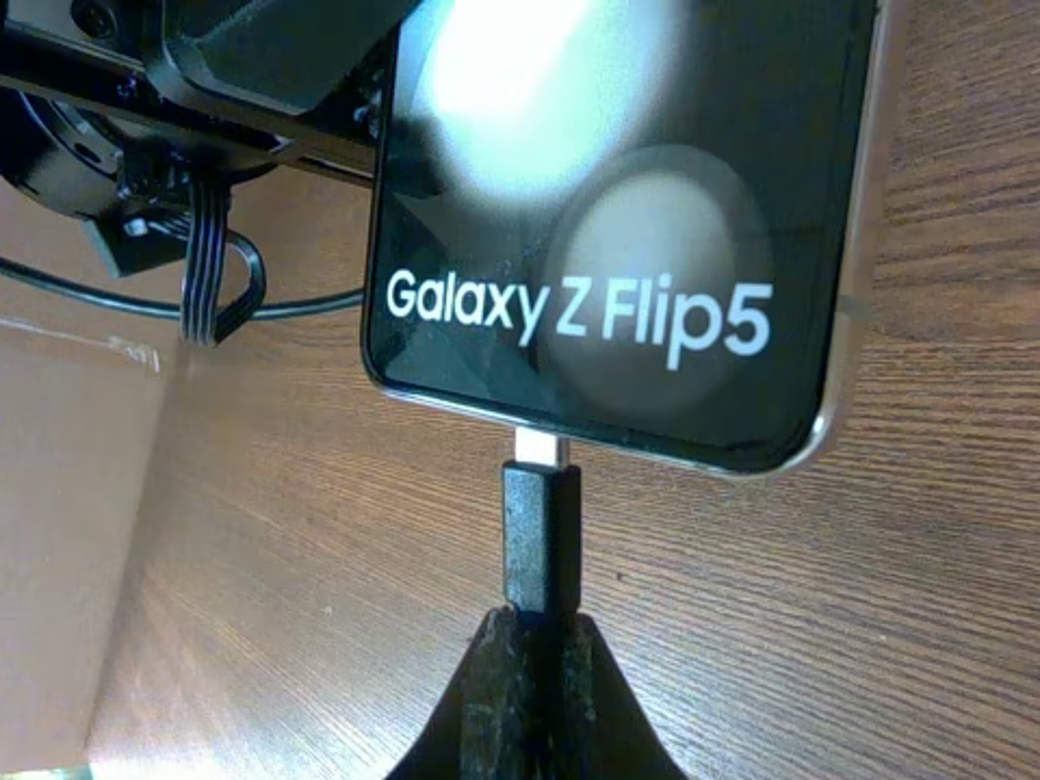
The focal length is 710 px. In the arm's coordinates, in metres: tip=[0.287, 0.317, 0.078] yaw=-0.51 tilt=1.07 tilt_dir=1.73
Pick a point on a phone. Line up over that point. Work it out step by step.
Phone: pixel (633, 161)
Going straight down, the gripper lands at: (867, 639)
Gap right in the picture ≈ 0.031 m (as if seen from straight overhead; perspective puts the point's pixel left of the landing spot)
Gap up in the picture ≈ 0.053 m
Picture right, in the arm's axes = (cos(yaw), sin(yaw)) = (cos(-0.51), sin(-0.51)) = (0.873, -0.488)
Picture up, in the arm's axes = (-sin(yaw), cos(yaw)) = (0.488, 0.873)
Move = gap right × picture right + gap up × picture up = 0.031 × (0.873, -0.488) + 0.053 × (0.488, 0.873) = (0.053, 0.031) m
New position = tip + move = (0.287, 0.317) + (0.053, 0.031) = (0.340, 0.348) m
Length of the move = √(0.053² + 0.031²) = 0.061 m
Lined up before moving (within 0.02 m)? 0.061 ≥ 0.02, so no
